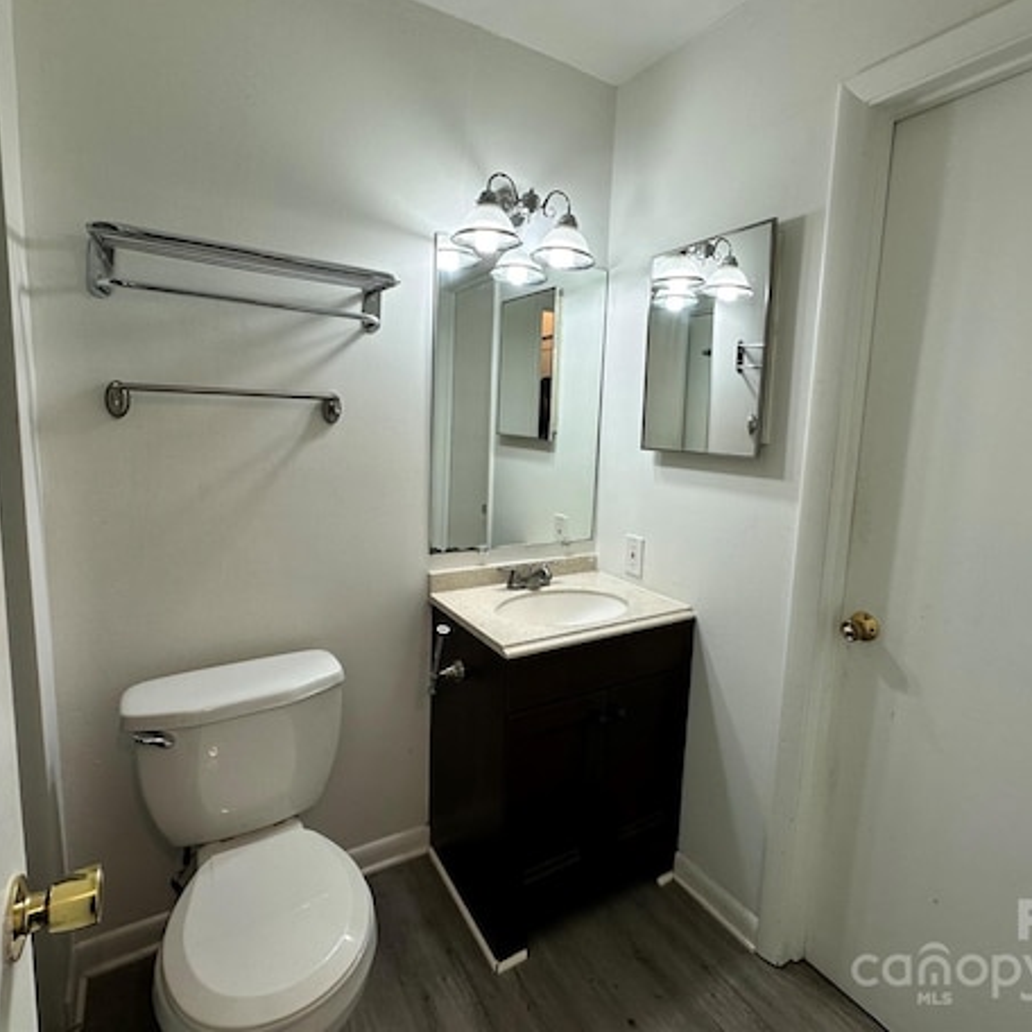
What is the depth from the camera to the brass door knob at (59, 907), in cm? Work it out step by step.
Edge pixels: (4, 913), (101, 913)
Physical size across the view ≈ 8.9 cm
Size in the image = 101 - 4 = 97 px
Focal length ≈ 590 px
Distance = focal length * physical size / size in the image = 590 * 8.9 / 97 = 54.1 cm
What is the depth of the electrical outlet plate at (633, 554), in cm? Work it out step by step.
Edge pixels: (635, 535), (632, 577)
Physical size across the view ≈ 14.3 cm
Size in the image = sqrt((635 - 632)^2 + (577 - 535)^2) = 42 px
Distance = focal length * physical size / size in the image = 590 * 14.3 / 42 = 200.9 cm
